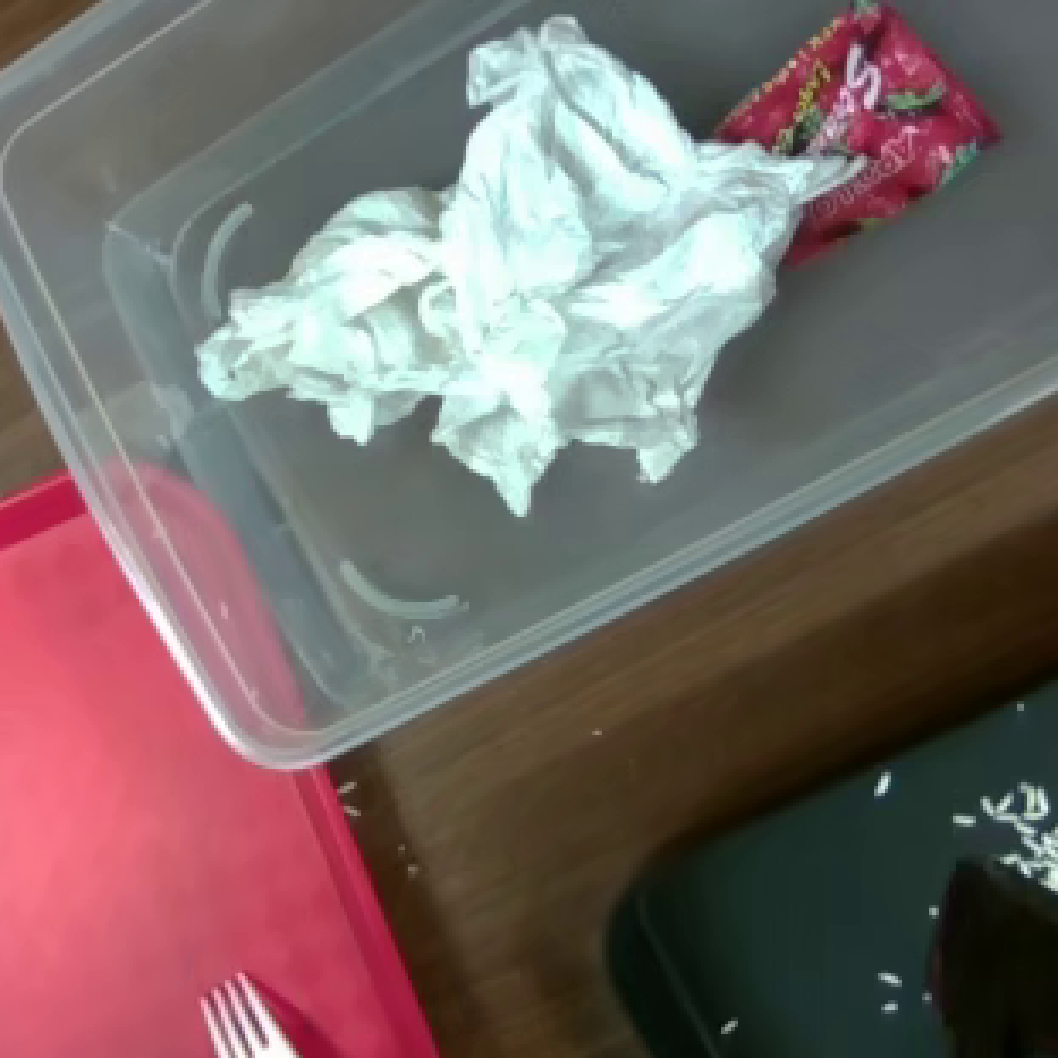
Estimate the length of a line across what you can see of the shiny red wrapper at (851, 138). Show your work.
Real size ~ 5.2 cm
Opposite edges: (790, 66), (908, 206)
Size in pixels = sqrt((908 - 790)**2 + (206 - 66)**2) = 183 px
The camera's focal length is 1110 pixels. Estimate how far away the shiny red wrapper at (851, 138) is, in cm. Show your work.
Depth = focal length * real size / size in pixels = 1110 * 5.2 / 183 = 31.5 cm
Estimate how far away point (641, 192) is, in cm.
30.7
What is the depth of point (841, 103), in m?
0.308
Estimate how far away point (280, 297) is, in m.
0.315
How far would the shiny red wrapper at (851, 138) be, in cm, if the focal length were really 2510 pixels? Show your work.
Depth = focal length * real size / size in pixels = 2510 * 5.2 / 183 = 71.3 cm
